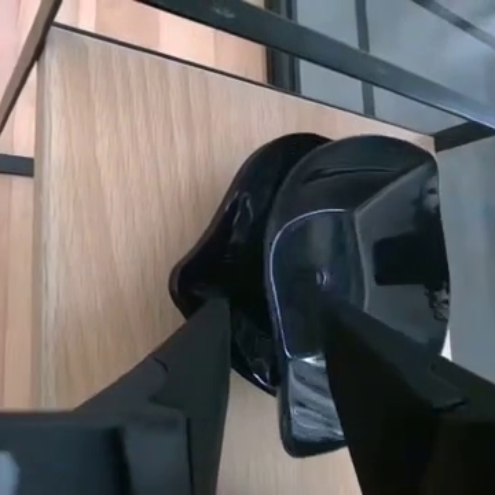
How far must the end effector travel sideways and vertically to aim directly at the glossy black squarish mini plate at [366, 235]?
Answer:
30 mm right / 13 mm up.
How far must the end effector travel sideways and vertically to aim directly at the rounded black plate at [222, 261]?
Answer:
12 mm left / 8 mm up.
